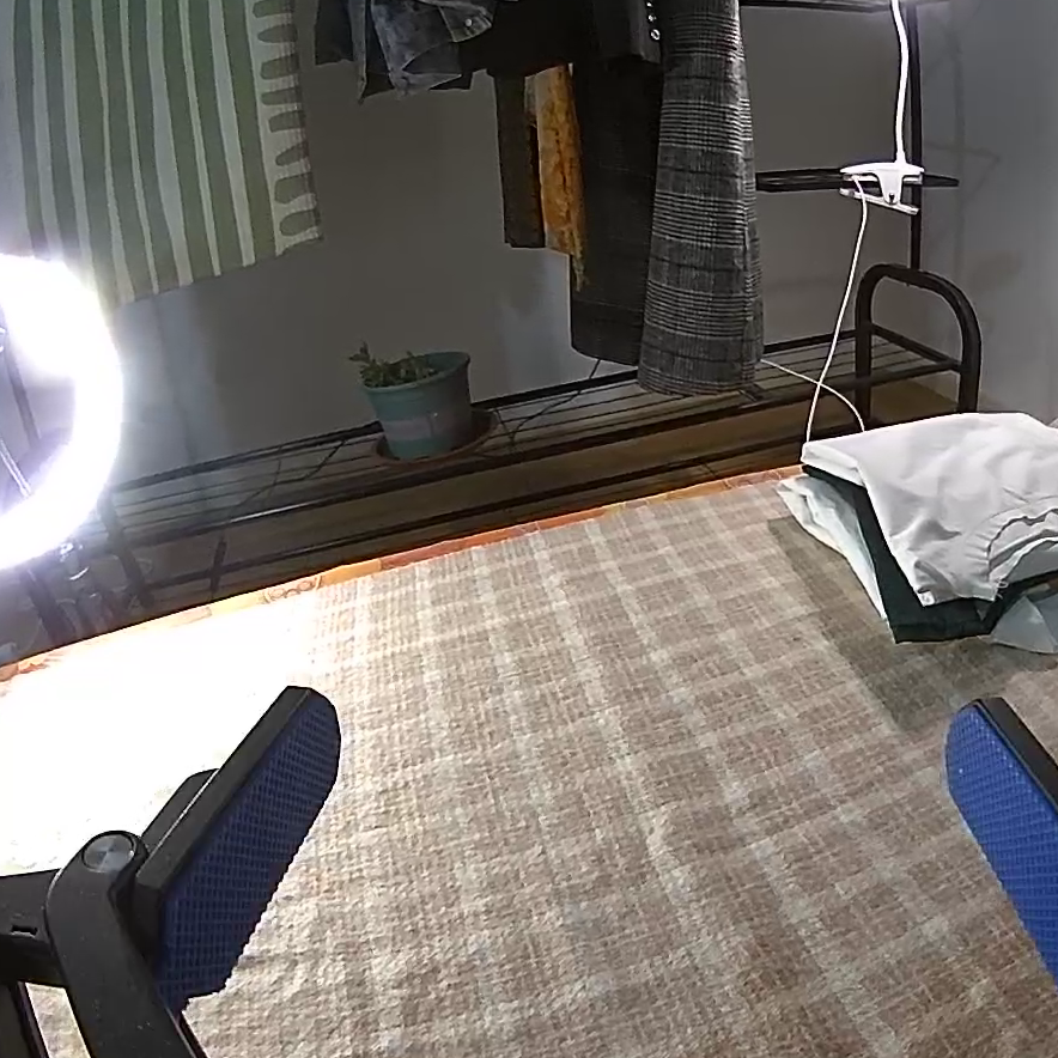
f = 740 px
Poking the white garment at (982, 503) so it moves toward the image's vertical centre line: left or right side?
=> right
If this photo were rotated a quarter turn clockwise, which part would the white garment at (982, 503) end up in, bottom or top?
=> bottom
